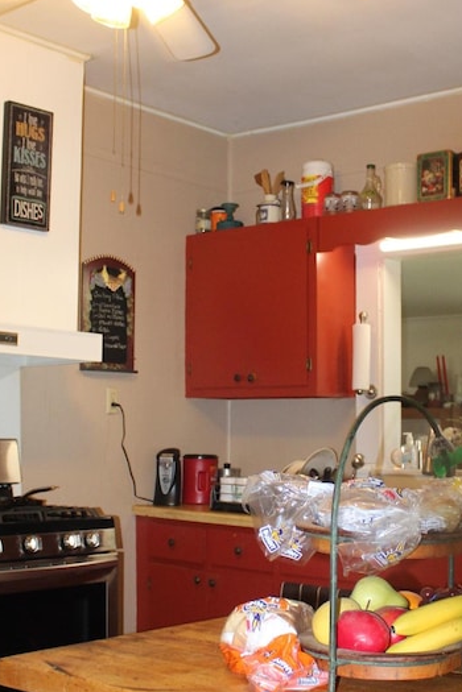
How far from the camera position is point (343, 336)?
419cm

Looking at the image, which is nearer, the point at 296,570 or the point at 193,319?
the point at 296,570

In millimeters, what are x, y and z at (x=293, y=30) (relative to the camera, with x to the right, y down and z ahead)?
(216, -1078, 3448)

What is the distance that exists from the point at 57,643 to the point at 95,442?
3.44 ft

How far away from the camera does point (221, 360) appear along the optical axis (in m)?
4.36

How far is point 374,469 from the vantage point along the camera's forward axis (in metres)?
3.99

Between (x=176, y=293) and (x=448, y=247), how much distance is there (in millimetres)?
1247

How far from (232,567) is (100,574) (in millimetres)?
688

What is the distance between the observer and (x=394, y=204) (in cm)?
399

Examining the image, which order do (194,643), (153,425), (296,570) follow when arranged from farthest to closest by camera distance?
(153,425) → (296,570) → (194,643)

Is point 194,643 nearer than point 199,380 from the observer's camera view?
Yes

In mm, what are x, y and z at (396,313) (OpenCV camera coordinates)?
(696, -138, 4173)

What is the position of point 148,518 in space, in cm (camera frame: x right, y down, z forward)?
(-35, 73, 421)

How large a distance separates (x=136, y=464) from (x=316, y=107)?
67.5 inches

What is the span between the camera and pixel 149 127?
173 inches

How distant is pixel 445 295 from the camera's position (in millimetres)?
4026

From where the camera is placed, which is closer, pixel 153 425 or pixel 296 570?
pixel 296 570

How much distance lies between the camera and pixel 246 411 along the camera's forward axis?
4666 mm

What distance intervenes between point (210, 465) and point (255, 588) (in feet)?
2.29

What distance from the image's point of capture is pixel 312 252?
4078mm

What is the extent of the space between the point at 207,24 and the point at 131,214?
108 cm

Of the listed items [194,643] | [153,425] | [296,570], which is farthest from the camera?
[153,425]

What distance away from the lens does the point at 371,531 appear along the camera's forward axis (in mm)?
1536
